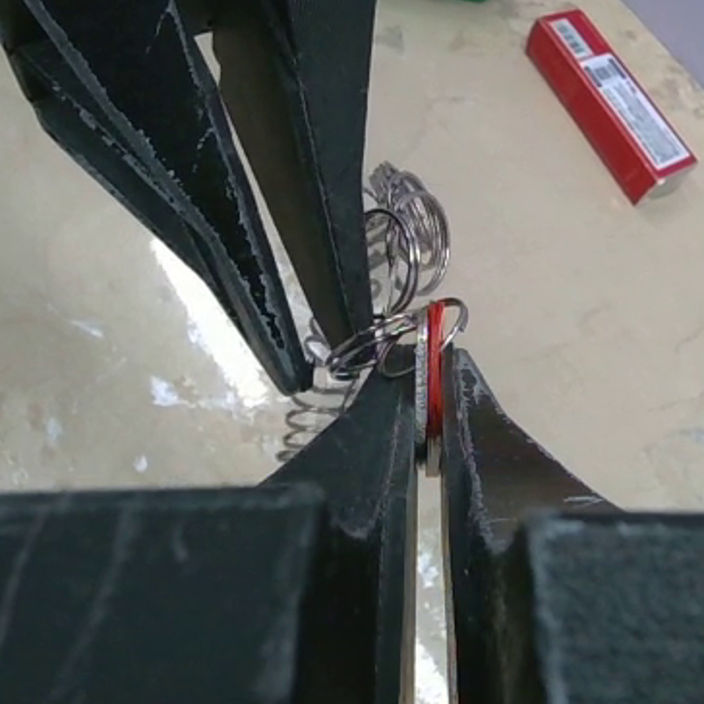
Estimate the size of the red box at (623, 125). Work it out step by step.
True size ≈ 19.2 cm
Edges: (544, 15), (670, 189)
Apparent size = sqrt((670 - 544)^2 + (189 - 15)^2) = 215 px
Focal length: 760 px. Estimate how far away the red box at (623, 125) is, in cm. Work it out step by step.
Depth = focal length * true size / apparent size = 760 * 19.2 / 215 = 67.9 cm
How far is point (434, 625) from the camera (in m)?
0.473
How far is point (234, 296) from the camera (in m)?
0.132
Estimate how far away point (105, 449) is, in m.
0.481
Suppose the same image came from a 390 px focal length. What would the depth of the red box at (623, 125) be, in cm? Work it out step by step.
Depth = focal length * true size / apparent size = 390 * 19.2 / 215 = 34.8 cm
